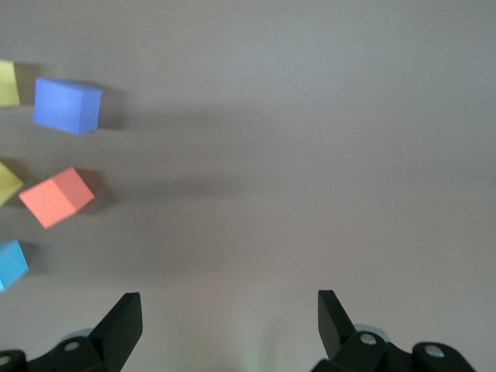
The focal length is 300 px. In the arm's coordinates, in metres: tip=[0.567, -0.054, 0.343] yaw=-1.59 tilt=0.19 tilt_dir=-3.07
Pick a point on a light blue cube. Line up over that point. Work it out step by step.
Light blue cube: pixel (66, 104)
Going straight down, the gripper lands at: (237, 159)
Gap right in the image ≈ -0.228 m
Gap up in the image ≈ 0.095 m
Image right, in the arm's axes = (cos(yaw), sin(yaw)) = (cos(-1.59), sin(-1.59)) = (-0.019, -1.000)
Image up, in the arm's axes = (-sin(yaw), cos(yaw)) = (1.000, -0.019)
Move = gap right × image right + gap up × image up = -0.228 × (-0.019, -1.000) + 0.095 × (1.000, -0.019) = (0.099, 0.226) m
Target = tip + move = (0.567, -0.054) + (0.099, 0.226) = (0.666, 0.172) m
Length of the move = √(0.099² + 0.226²) = 0.247 m
Lined up before the move (within 0.02 m)? 0.247 ≥ 0.02, so no
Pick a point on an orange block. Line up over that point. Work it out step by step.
Orange block: pixel (54, 199)
Going straight down, the gripper lands at: (237, 159)
Gap right in the image ≈ -0.270 m
Gap up in the image ≈ -0.040 m
Image right, in the arm's axes = (cos(yaw), sin(yaw)) = (cos(-1.59), sin(-1.59)) = (-0.019, -1.000)
Image up, in the arm's axes = (-sin(yaw), cos(yaw)) = (1.000, -0.019)
Move = gap right × image right + gap up × image up = -0.270 × (-0.019, -1.000) + (-0.040) × (1.000, -0.019) = (-0.035, 0.271) m
Target = tip + move = (0.567, -0.054) + (-0.035, 0.271) = (0.532, 0.217) m
Length of the move = √((-0.035)² + 0.271²) = 0.273 m
Lined up before the move (within 0.02 m)? 0.273 ≥ 0.02, so no
